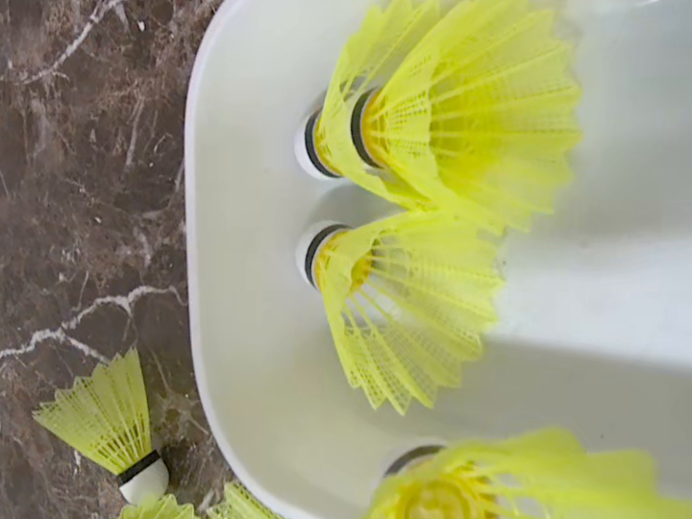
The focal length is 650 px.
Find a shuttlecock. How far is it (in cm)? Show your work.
Location: (95, 411)
Opposite edges: (82, 378), (156, 497)
Size in pixels = √((156 − 82)² + (497 − 378)²) = 140 px
Actual size ≈ 7.7 cm
Depth = focal length × actual size ÷ size in pixels = 650 × 7.7 ÷ 140 = 35.8 cm
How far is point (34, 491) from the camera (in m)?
0.522
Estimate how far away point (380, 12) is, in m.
0.191
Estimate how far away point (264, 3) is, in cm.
20.1
